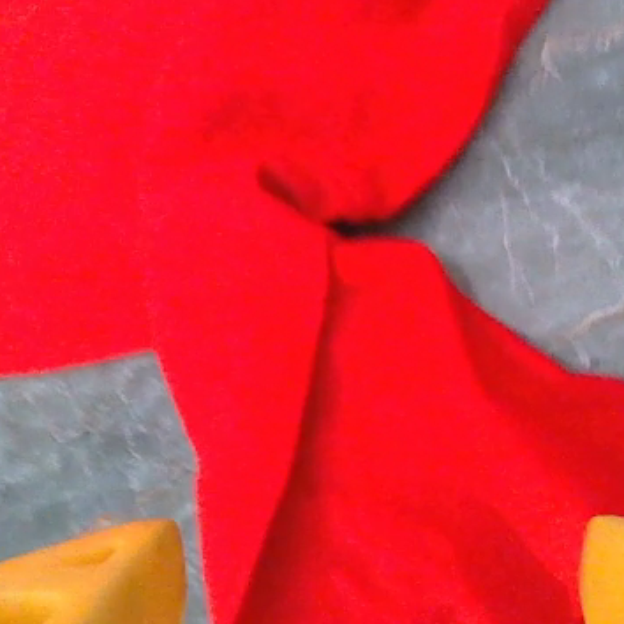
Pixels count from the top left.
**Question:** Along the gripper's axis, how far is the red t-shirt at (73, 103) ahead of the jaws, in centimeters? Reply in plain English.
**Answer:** Along where the gripper points, the separation between its tips and the red t-shirt at (73, 103) is 17.5 cm.

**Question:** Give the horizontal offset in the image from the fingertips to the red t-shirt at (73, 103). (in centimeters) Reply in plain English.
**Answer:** The left/right displacement of the red t-shirt at (73, 103) relative to the tool tip is 10.7 cm left.

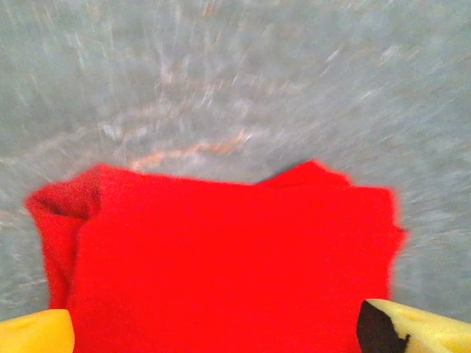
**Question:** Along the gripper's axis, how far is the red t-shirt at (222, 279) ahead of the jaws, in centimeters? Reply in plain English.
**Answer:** Along where the gripper points, the separation between its tips and the red t-shirt at (222, 279) is 8.0 cm.

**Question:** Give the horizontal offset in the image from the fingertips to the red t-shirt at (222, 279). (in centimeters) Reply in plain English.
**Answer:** The left/right displacement of the red t-shirt at (222, 279) relative to the tool tip is 0.5 cm right.

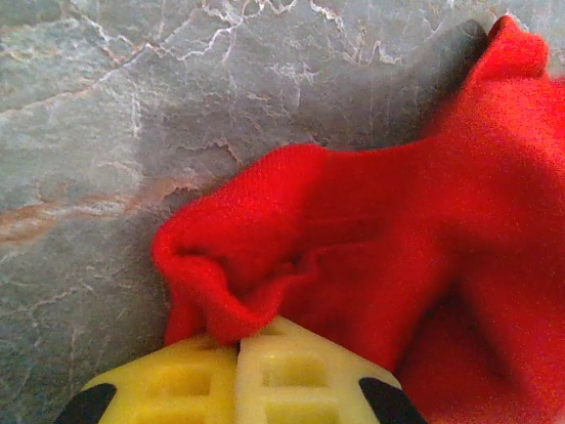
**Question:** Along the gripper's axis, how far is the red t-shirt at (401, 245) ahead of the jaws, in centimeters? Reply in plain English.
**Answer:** Along where the gripper points, the separation between its tips and the red t-shirt at (401, 245) is 1.0 cm.

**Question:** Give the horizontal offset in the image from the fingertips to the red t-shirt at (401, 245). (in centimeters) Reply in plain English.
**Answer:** The left/right displacement of the red t-shirt at (401, 245) relative to the tool tip is 3.8 cm right.

